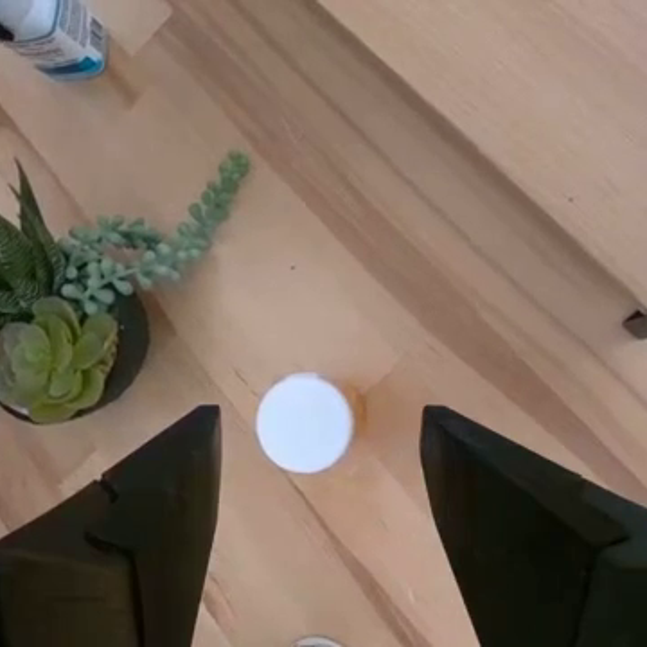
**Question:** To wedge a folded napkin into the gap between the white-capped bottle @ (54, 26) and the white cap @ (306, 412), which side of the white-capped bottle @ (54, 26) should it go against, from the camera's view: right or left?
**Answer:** Right.

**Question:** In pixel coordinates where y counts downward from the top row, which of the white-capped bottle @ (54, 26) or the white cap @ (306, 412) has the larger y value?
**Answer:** The white cap.

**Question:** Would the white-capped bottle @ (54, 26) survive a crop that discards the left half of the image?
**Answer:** No.

